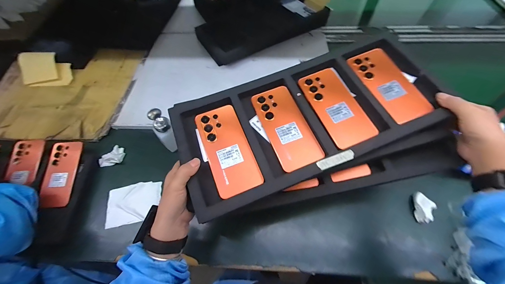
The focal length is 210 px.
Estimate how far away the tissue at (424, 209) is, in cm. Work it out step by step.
Edge pixels: (419, 191), (419, 223)
Physical size across the view ≈ 7.5 cm
Size in the image = 223 − 191 = 32 px
Depth = focal length × physical size / size in the image = 210 × 7.5 / 32 = 49.2 cm
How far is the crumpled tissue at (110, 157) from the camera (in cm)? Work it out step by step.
Edge pixels: (100, 166), (124, 148)
Physical size across the view ≈ 8.4 cm
Size in the image = √((124 − 100)² + (166 − 148)²) = 30 px
Depth = focal length × physical size / size in the image = 210 × 8.4 / 30 = 58.8 cm
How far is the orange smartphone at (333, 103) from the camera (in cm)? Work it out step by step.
Edge pixels: (313, 73), (360, 142)
Physical size across the view ≈ 15.7 cm
Size in the image = √((360 − 313)² + (142 − 73)²) = 83 px
Depth = focal length × physical size / size in the image = 210 × 15.7 / 83 = 39.7 cm
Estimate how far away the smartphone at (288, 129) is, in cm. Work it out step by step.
Edge pixels: (268, 90), (306, 165)
Physical size across the view ≈ 15.6 cm
Size in the image = √((306 − 268)² + (165 − 90)²) = 84 px
Depth = focal length × physical size / size in the image = 210 × 15.6 / 84 = 39.0 cm
